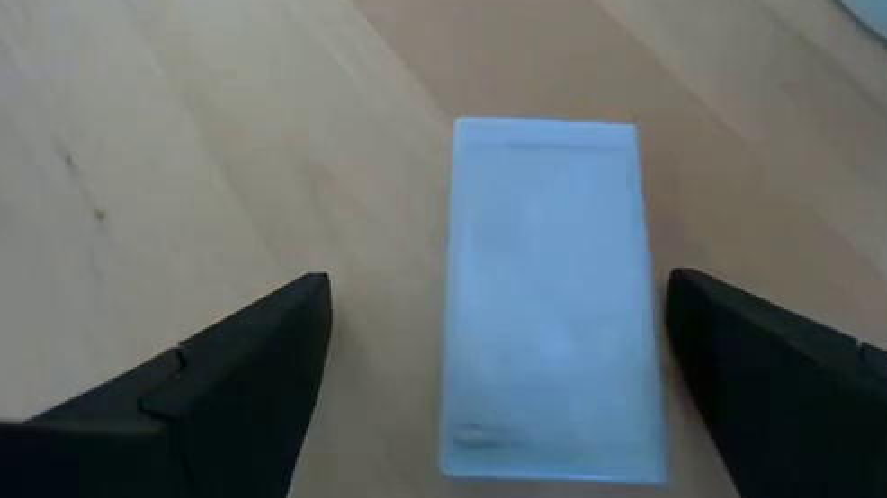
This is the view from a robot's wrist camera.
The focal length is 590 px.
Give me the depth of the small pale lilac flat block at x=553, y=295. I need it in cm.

Roughly 9.8 cm from the viewpoint.

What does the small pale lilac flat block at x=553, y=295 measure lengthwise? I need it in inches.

2.4 in or so.

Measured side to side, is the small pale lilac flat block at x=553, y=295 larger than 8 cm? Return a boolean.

false

